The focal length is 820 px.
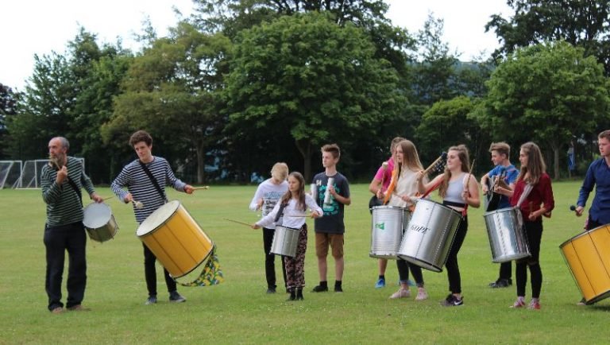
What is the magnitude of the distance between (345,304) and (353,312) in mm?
612

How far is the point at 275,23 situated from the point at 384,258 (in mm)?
50782

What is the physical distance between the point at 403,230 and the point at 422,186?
1.97ft

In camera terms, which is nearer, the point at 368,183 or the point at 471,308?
the point at 471,308

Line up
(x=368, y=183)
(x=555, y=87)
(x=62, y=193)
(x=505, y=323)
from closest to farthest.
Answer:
(x=505, y=323) < (x=62, y=193) < (x=555, y=87) < (x=368, y=183)

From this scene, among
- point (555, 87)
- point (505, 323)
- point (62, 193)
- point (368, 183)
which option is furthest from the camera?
point (368, 183)

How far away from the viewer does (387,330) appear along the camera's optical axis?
790 cm

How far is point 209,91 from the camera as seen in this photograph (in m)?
63.3

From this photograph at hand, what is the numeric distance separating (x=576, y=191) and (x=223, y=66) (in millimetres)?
34954

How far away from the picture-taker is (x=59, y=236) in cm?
970

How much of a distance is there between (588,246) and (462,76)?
66387 millimetres

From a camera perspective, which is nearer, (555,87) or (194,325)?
(194,325)

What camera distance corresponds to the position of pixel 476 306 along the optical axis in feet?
30.4

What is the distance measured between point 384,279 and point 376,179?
1.74 meters

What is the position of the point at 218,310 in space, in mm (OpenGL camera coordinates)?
(-1003, -1589, -9445)

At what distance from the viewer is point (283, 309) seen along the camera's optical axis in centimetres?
937

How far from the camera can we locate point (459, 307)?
30.1 feet

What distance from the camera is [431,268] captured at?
8.90 meters

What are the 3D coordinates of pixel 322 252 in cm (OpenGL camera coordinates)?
(23, -108, -1110)

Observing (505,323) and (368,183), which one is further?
(368,183)

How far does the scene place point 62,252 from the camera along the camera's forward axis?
973 cm

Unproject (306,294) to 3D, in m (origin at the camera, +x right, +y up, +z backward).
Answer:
(0.03, -1.61, -10.80)

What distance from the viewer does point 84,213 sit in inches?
392
